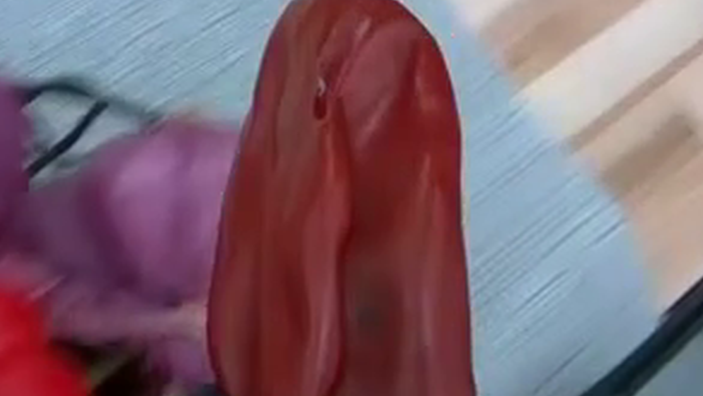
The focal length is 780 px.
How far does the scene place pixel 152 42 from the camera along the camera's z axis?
363 millimetres

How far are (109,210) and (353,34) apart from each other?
0.110m

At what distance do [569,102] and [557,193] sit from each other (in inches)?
2.13

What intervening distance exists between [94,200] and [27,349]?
0.041 meters

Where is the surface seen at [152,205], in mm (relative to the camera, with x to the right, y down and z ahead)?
(-50, 2, 189)

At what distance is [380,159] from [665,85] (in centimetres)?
43.3

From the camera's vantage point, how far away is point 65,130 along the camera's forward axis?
337mm

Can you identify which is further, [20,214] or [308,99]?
[20,214]

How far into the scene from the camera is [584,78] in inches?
18.26

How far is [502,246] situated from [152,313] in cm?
25.5

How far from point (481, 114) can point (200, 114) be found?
0.499 ft

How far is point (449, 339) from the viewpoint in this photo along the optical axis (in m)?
0.091

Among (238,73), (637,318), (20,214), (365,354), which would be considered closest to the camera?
(365,354)

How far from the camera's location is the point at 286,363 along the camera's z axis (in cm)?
8.9

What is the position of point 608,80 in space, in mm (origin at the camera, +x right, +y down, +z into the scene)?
(142, -65, 470)

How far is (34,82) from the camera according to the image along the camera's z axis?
33.6 centimetres

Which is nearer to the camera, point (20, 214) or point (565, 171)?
point (20, 214)

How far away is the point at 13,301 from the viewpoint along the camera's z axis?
17.4 centimetres

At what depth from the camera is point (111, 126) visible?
1.134 feet

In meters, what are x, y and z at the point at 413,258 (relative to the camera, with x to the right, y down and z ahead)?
(0.007, 0.007, 0.092)

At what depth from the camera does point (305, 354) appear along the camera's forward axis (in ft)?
0.288

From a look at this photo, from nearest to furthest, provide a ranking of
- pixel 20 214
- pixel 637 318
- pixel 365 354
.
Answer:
pixel 365 354, pixel 20 214, pixel 637 318

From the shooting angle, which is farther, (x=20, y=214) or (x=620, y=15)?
(x=620, y=15)
